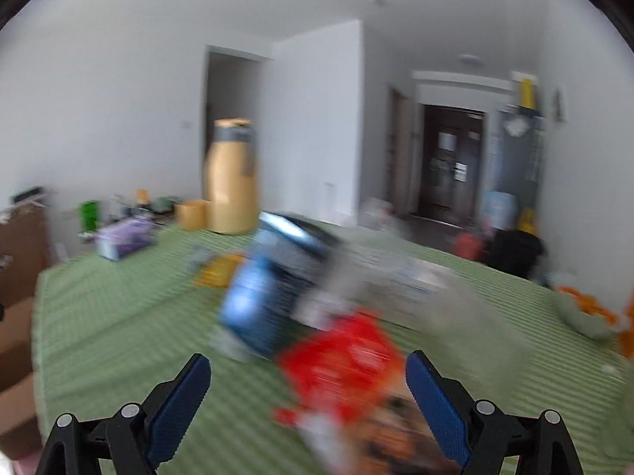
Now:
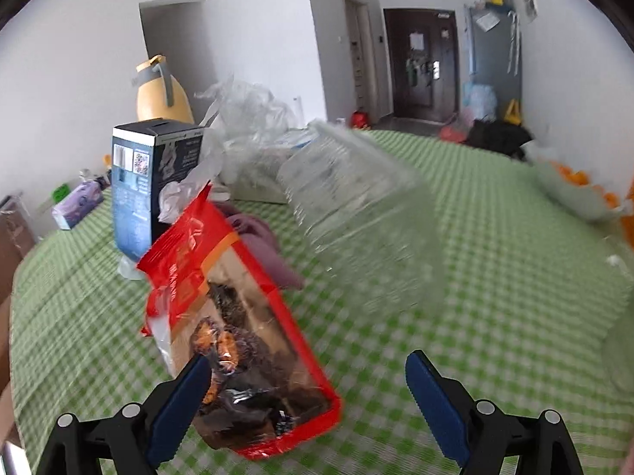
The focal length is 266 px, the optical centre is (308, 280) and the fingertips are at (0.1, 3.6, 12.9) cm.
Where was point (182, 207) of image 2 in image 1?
[330, 316]
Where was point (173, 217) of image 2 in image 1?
[316, 322]
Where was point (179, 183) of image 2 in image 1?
[325, 292]
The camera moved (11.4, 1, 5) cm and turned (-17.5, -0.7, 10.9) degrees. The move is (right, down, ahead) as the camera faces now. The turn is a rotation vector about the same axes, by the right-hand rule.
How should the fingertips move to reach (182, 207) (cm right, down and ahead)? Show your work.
In image 1: (330, 316)
Lens distortion: too large to triangulate
Estimated depth ≈ 17.5 cm
Right of the camera ≈ -9.3 cm
Down from the camera ≈ -5.4 cm
Offset = (right, down, depth) - fingertips = (-9.3, -5.4, 17.5) - (0.1, 3.6, 12.9) = (-9.4, -9.0, 4.6) cm
Between the fingers? no
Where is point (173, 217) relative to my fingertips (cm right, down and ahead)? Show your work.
In image 1: (316, 322)
Lens distortion: too large to triangulate
Estimated depth ≈ 17.8 cm
Right of the camera ≈ -10.2 cm
Down from the camera ≈ -4.7 cm
Offset = (right, down, depth) - fingertips = (-10.2, -4.7, 17.8) - (0.1, 3.6, 12.9) = (-10.3, -8.3, 4.9) cm
Between the fingers? no
